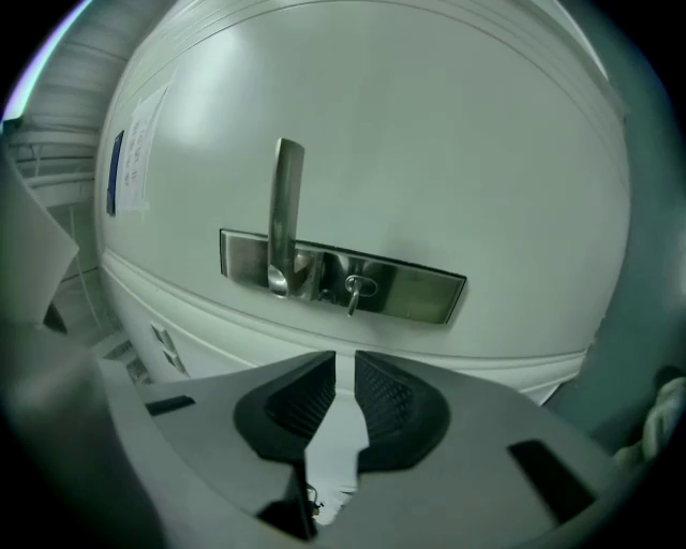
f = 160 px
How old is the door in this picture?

Can't tell from the photo

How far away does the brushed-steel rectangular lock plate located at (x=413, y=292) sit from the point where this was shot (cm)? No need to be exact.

18 centimetres.

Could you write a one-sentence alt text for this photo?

A fisheye view of a pale door with a metal lever and a key in its lock, seen past a gripper's black fingertips.

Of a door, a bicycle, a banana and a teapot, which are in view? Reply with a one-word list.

Door

